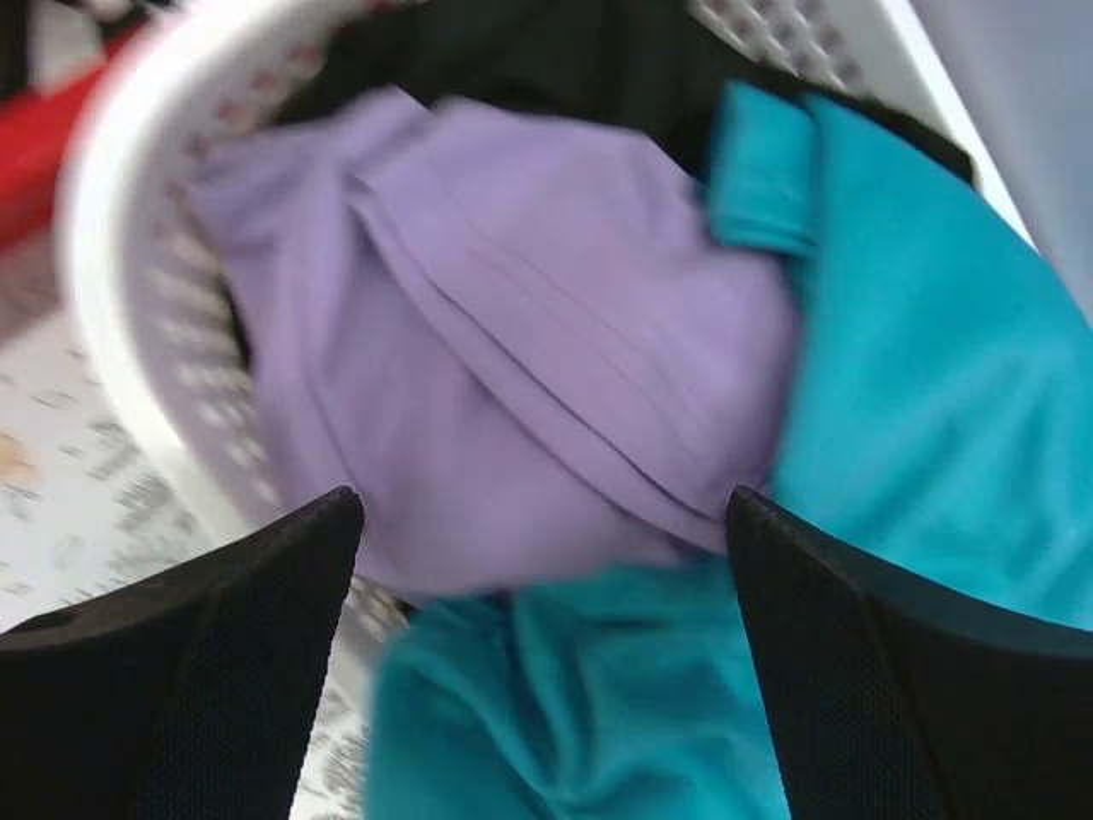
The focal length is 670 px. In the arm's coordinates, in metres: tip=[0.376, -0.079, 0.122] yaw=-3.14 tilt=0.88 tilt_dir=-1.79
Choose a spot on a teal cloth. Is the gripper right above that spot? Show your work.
Teal cloth: at (935, 451)
Going straight down, the gripper lands at: (540, 503)
Offset right in the picture: about 0.092 m
Offset up in the picture: about 0.012 m
Picture right, in the arm's axes = (cos(yaw), sin(yaw)) = (cos(-3.14), sin(-3.14)) = (-1.000, -0.002)
Picture up, in the arm's axes = (-sin(yaw), cos(yaw)) = (0.002, -1.000)
Move = offset right * picture right + offset up * picture up = 0.092 * (-1.000, -0.002) + 0.012 * (0.002, -1.000) = (-0.092, -0.012) m
Target = tip + move = (0.376, -0.079) + (-0.092, -0.012) = (0.284, -0.091) m
Length of the move = sqrt((-0.092)^2 + (-0.012)^2) = 0.093 m
Lined up (within 0.02 m)? 0.093 >= 0.02, so no
